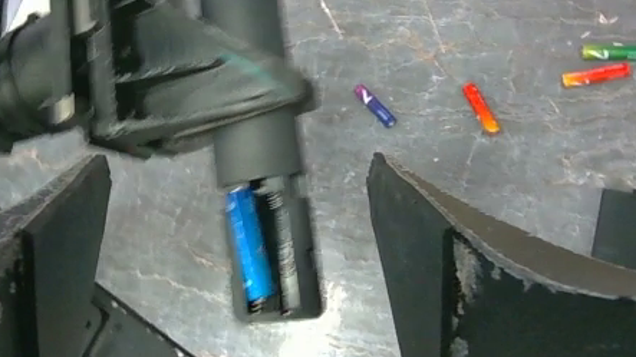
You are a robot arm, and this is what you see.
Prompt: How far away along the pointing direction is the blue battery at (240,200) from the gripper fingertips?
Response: About 32 mm

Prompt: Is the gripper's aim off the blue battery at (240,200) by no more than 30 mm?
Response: No

